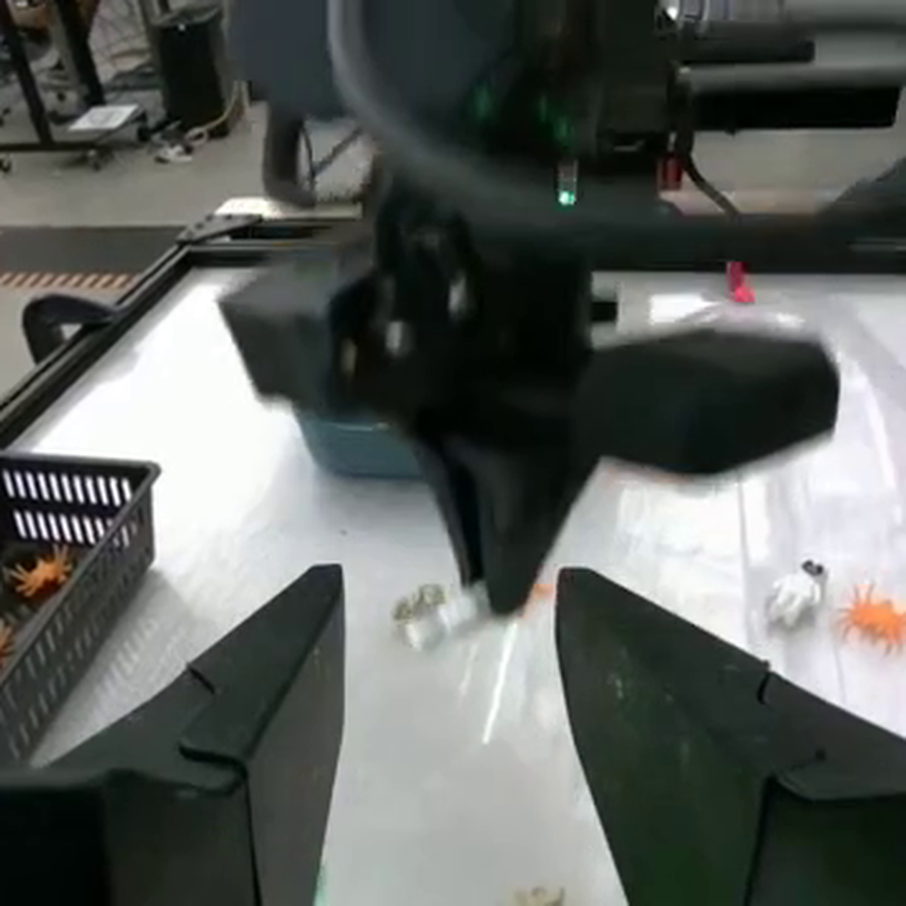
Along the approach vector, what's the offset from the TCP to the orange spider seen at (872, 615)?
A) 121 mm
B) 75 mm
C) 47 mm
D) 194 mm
D
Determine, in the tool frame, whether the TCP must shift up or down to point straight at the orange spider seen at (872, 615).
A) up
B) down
B
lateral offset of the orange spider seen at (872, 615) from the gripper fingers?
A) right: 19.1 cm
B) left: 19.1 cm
A
